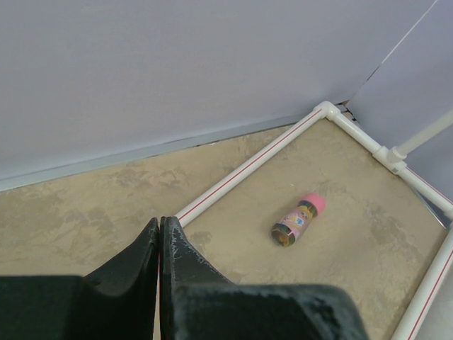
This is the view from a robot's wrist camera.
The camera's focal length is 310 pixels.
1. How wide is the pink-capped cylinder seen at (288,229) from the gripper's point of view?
3.8 centimeters.
